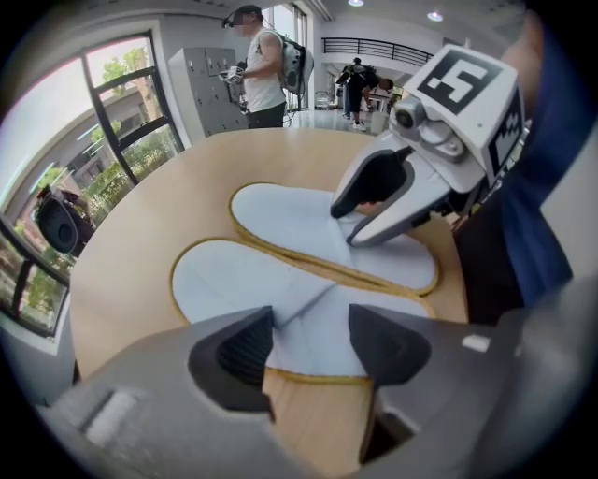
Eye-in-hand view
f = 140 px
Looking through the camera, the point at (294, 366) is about 77 millimeters away.
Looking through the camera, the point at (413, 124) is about 84 millimeters away.
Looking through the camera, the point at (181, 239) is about 156 millimeters away.
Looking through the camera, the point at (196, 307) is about 97 millimeters away.
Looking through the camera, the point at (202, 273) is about 110 millimeters away.
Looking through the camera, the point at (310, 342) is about 86 millimeters away.
